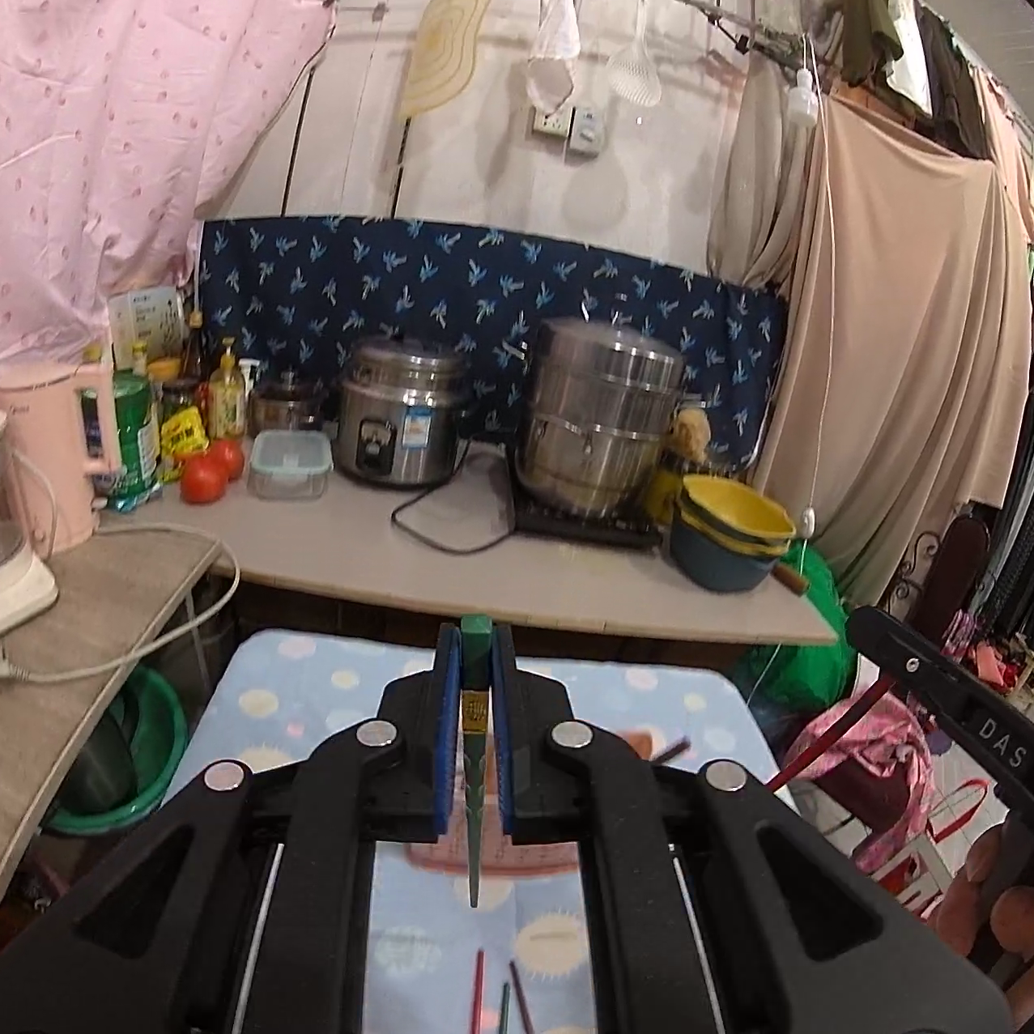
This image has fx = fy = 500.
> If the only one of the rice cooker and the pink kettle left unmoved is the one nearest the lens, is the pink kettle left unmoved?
Yes.
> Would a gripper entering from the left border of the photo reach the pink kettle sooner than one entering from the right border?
Yes.
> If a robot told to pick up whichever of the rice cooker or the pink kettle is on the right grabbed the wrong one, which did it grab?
The pink kettle.
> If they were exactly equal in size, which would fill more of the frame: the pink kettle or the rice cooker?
The pink kettle.
